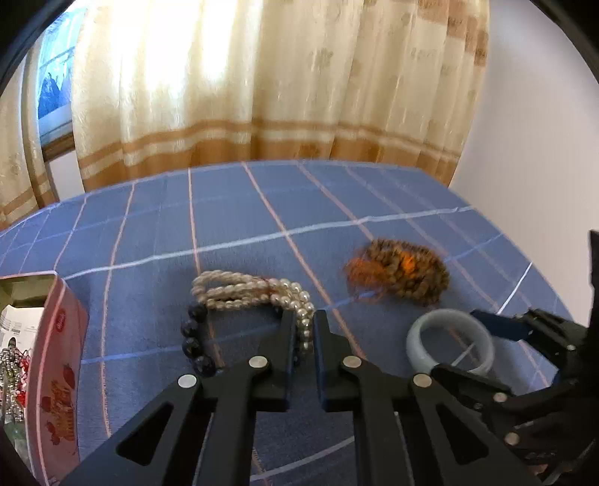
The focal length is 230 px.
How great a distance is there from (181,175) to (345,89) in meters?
0.622

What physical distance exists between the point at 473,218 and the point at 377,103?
0.699 meters

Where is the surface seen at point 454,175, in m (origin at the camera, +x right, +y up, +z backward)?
(1.055, 0.570, -1.260)

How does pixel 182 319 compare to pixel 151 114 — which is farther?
pixel 151 114

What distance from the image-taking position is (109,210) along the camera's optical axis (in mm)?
218

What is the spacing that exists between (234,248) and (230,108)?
22.42 inches

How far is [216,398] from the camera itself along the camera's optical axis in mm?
61

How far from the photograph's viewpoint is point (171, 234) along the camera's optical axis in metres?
0.206

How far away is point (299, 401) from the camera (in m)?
0.116

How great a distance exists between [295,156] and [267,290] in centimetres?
66.7

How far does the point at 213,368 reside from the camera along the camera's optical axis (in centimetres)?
11.9

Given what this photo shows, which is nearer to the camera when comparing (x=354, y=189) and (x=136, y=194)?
(x=136, y=194)

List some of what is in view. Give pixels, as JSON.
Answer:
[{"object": "white pearl strand", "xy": [239, 289]}, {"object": "red tin box", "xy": [56, 336]}, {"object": "dark bead bracelet", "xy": [191, 343]}]

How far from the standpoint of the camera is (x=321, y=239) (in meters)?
0.230

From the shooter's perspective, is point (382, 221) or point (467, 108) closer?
point (382, 221)

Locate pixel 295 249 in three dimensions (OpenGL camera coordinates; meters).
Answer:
(-0.006, 0.007, -0.214)

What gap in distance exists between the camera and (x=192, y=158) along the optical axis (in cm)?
58.1

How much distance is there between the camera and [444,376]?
9.8 centimetres
